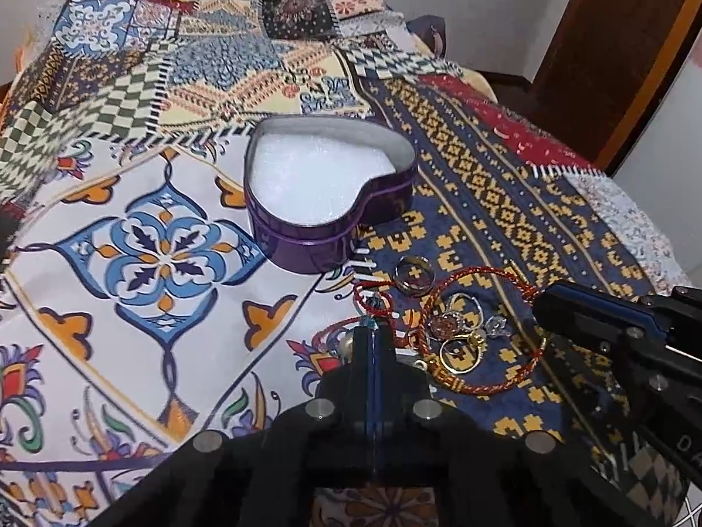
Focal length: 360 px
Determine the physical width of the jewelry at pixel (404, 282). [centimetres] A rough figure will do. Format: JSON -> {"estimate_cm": 2}
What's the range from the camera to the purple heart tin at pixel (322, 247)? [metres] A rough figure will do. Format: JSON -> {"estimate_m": 0.17}
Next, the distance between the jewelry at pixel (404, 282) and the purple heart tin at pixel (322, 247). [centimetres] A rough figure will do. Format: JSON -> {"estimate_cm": 5}
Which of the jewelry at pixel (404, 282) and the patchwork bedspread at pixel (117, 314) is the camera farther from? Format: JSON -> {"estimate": "jewelry"}
